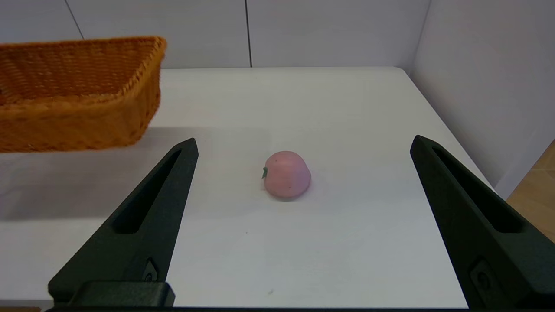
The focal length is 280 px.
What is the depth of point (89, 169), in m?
0.425
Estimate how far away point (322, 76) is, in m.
0.661
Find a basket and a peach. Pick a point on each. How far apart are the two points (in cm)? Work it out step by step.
Basket: pixel (77, 95), depth ≈ 45.1 cm
Peach: pixel (285, 174), depth ≈ 33.9 cm
Gap in the image plane ≈ 35.6 cm
Depth gap = 45.1 - 33.9 = 11.2 cm
Distance = √(gap in the image plane² + depth gap²) = √(35.6² + 11.2²) = 37.3 cm
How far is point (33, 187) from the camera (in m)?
0.399
